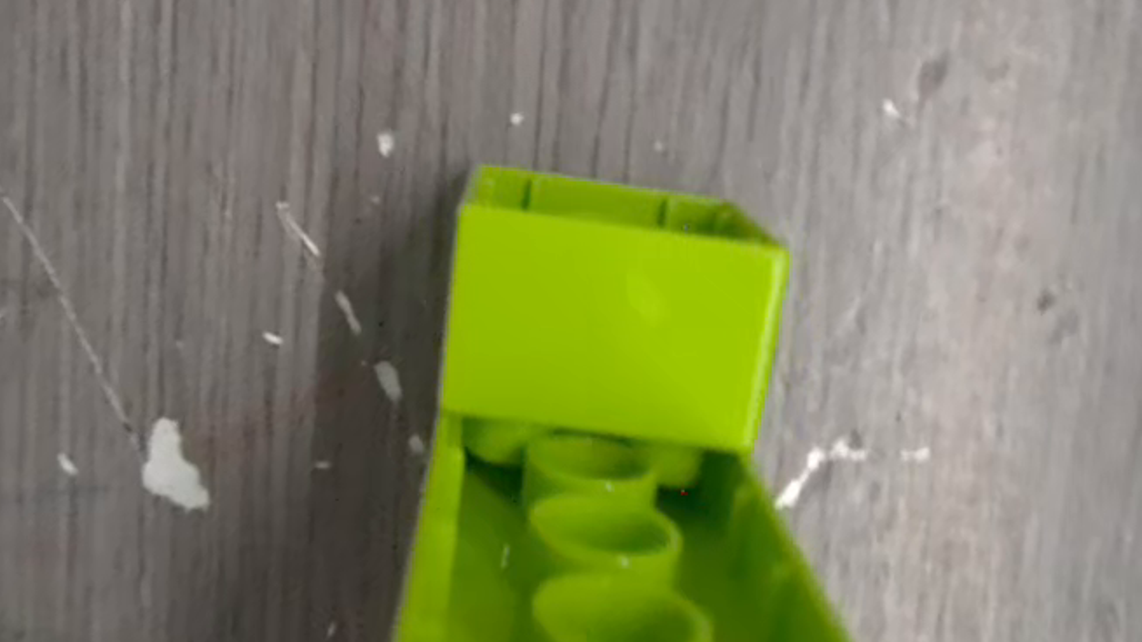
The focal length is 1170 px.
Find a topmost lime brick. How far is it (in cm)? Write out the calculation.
Position in the image: (620, 288)
Opposite edges: (451, 288), (777, 332)
Apparent size = √((777 − 451)² + (332 − 288)²) = 329 px
Physical size ≈ 2.9 cm
Distance from the camera = focal length × physical size ÷ apparent size = 1170 × 2.9 ÷ 329 = 10.3 cm
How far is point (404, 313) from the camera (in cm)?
14.2
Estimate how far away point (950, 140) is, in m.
0.142
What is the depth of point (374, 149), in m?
0.140
